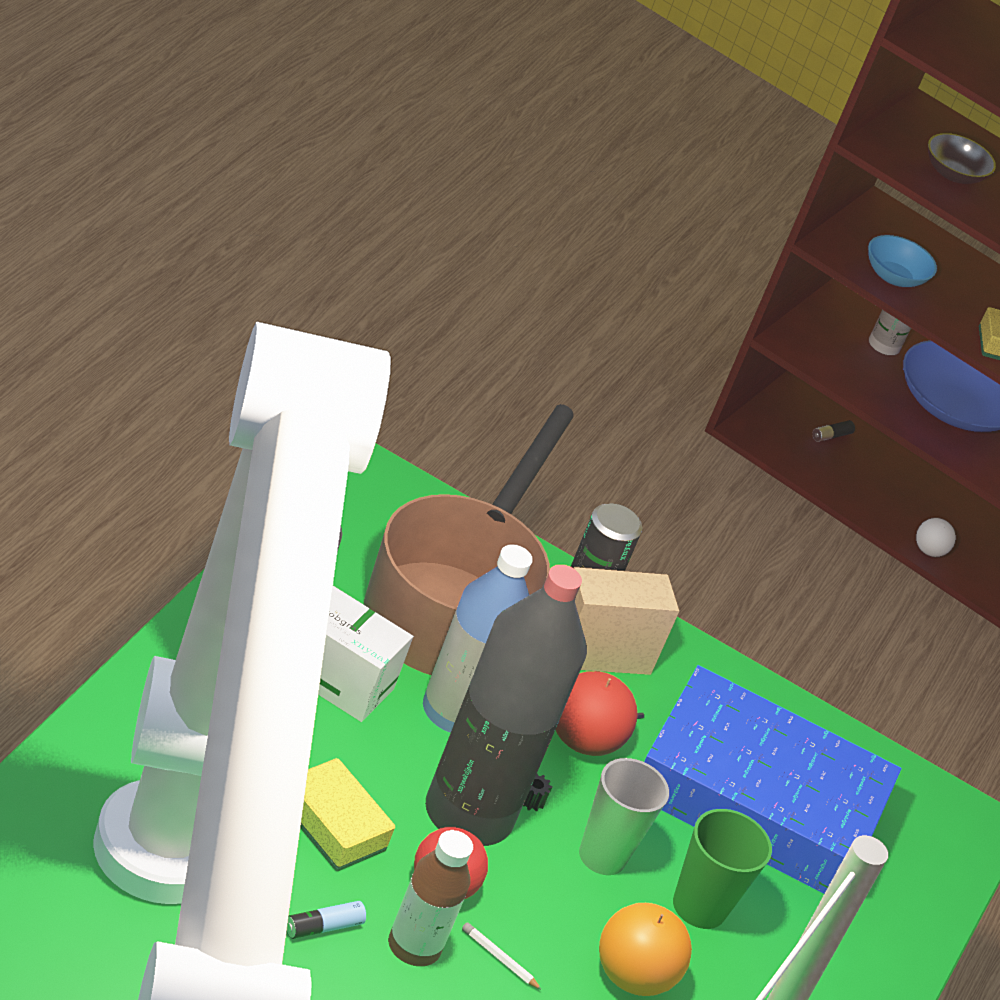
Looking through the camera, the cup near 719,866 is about 2.53 m away.
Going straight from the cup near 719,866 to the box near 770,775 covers 0.19 m.
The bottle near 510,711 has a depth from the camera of 2.48 m.
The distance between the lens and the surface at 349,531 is 2.87 m.
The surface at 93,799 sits 2.51 m from the camera.
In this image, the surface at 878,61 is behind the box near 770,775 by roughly 1.09 m.
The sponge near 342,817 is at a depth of 2.53 m.
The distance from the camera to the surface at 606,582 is 2.78 m.
